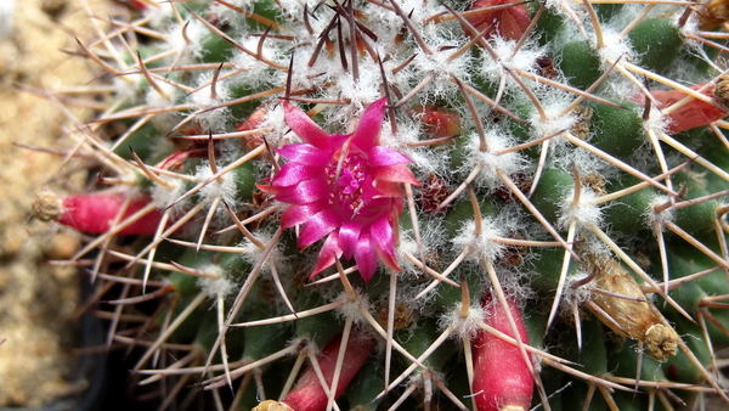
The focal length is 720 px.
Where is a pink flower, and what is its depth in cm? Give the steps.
Location: (343, 189)
Edge pixels: (289, 103), (367, 281)
Apparent size = sqrt((367 - 289)**2 + (281 - 103)**2) = 194 px
Physical size ~ 1.7 cm
Depth = focal length * physical size / apparent size = 720 * 1.7 / 194 = 6.3 cm
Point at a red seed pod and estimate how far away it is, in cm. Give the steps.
Location: (97, 213)
Edge pixels: (34, 207), (160, 218)
Apparent size = sqrt((160 - 34)**2 + (218 - 207)**2) = 126 px
Physical size ~ 1.4 cm
Depth = focal length * physical size / apparent size = 720 * 1.4 / 126 = 8.0 cm
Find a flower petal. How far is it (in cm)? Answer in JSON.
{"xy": [384, 241], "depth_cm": 6.0}
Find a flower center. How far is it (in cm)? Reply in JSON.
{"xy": [349, 183], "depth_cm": 6.2}
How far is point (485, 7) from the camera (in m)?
0.067
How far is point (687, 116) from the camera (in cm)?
6.9
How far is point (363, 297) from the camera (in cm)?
6.8
